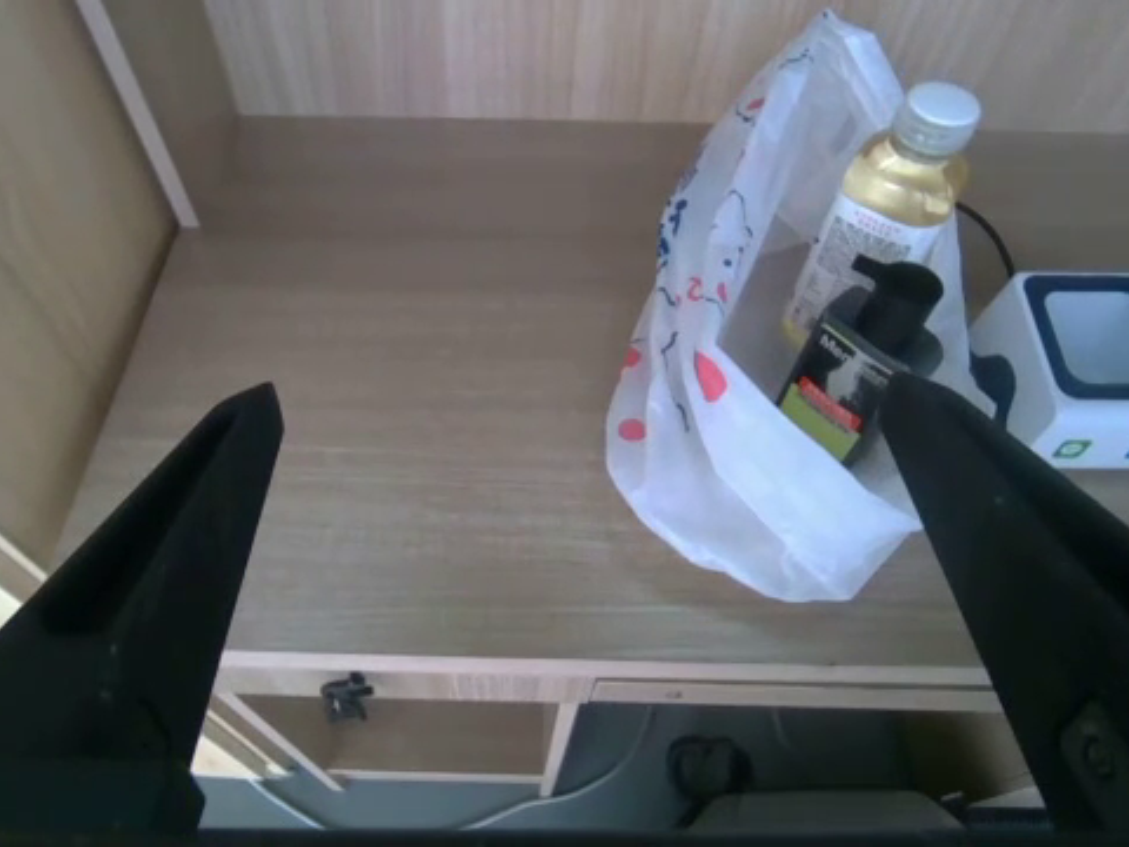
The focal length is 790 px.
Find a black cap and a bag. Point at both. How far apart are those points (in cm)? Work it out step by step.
Black cap: pixel (911, 290), depth ≈ 37.7 cm
Bag: pixel (779, 518), depth ≈ 38.3 cm
Difference in the image plane ≈ 12.6 cm
Depth difference = 38.3 − 37.7 = 0.6 cm
Distance = √(difference in the image plane² + depth difference²) = √(12.6² + 0.6²) = 12.6 cm
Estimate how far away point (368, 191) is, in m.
0.609
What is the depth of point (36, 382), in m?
0.452
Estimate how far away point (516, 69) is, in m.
0.617
